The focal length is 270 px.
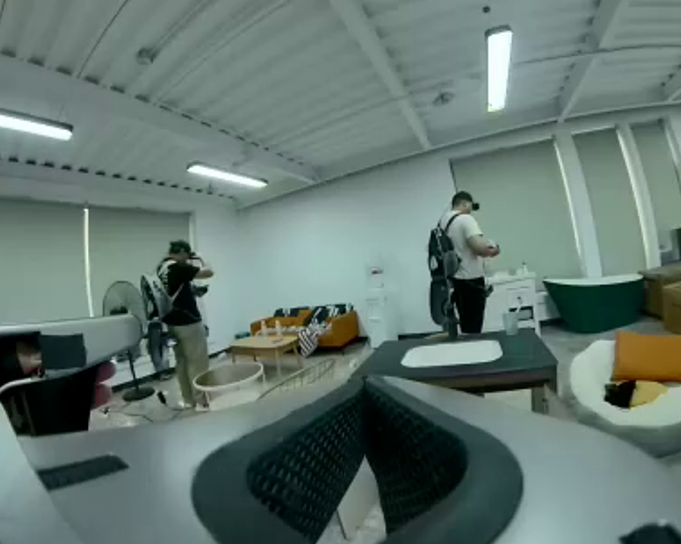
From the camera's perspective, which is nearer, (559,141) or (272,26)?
(272,26)

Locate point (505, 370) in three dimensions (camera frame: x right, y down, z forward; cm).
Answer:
(56.8, 35.7, 83.0)

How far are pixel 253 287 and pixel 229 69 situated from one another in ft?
13.046

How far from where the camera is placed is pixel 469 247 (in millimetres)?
2075

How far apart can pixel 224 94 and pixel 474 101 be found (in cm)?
264.1

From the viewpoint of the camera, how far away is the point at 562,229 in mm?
2880

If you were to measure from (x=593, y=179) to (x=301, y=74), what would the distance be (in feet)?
12.423

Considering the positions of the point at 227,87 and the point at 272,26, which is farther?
the point at 227,87

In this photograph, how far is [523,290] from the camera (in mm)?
2679

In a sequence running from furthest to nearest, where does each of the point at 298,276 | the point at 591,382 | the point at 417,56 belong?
the point at 298,276, the point at 417,56, the point at 591,382

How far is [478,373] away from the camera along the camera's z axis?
2.843 ft

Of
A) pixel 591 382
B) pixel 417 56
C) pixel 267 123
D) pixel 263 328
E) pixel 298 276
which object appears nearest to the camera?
pixel 591 382

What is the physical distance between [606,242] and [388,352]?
3525 millimetres

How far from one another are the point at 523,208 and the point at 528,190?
26.5 cm

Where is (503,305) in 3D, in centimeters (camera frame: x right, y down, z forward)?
(185.9, 41.4, 279.2)

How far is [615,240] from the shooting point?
8.274 ft

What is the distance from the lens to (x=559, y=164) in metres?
2.804

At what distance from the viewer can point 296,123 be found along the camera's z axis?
2731 mm

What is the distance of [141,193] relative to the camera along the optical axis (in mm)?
3555

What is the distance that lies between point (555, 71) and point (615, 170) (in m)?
1.749

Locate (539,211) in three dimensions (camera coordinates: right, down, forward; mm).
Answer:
(2653, -773, 3004)

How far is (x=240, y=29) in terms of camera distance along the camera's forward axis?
135.8 centimetres

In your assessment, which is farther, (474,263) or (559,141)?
(559,141)
